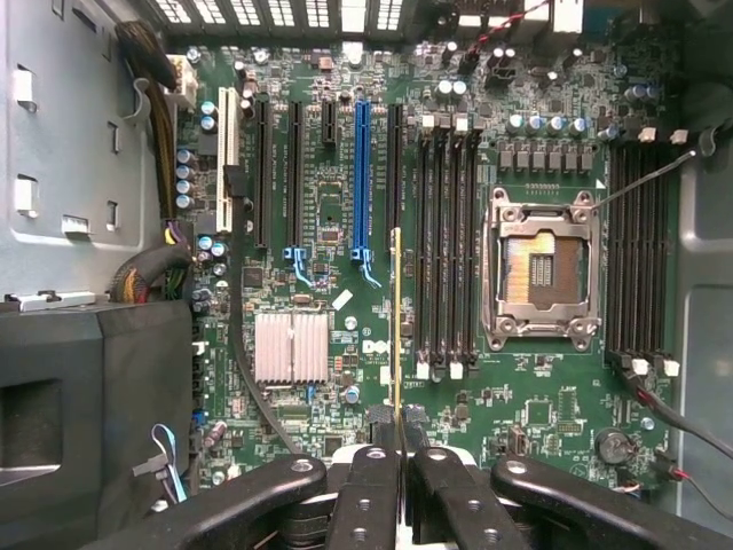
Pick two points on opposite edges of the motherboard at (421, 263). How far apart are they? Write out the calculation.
Actual span ≈ 30.7 cm
Opposite edges: (195, 267), (673, 260)
Span in the image = √((673 - 195)² + (267 - 260)²) = 478 px
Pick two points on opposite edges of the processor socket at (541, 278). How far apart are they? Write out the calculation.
Actual span ≈ 8.4 cm
Opposite edges: (541, 204), (541, 336)
Span in the image = 336 - 204 = 132 px
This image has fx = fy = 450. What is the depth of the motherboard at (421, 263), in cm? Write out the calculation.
Distance = focal length × actual span / span in the image = 450 × 30.7 / 478 = 28.9 cm
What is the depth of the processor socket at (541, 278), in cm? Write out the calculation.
Distance = focal length × actual span / span in the image = 450 × 8.4 / 132 = 28.6 cm
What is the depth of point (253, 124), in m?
0.278
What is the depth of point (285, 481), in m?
0.094
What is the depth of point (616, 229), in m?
0.287
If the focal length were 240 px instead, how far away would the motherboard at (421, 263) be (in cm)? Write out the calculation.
Distance = focal length × actual span / span in the image = 240 × 30.7 / 478 = 15.4 cm
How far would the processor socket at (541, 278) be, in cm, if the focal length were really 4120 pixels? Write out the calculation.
Distance = focal length × actual span / span in the image = 4120 × 8.4 / 132 = 262.2 cm
